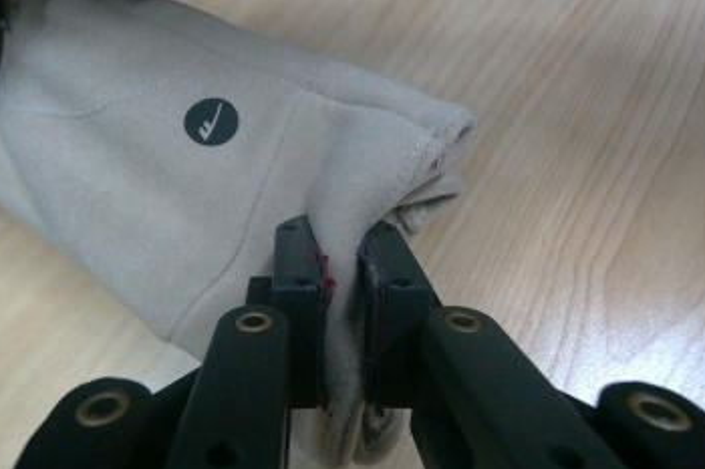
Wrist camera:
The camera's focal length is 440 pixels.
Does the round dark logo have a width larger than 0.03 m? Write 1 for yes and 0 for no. 0
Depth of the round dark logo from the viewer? Around 0.137 m.
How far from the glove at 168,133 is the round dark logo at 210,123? Around 0.014 m.
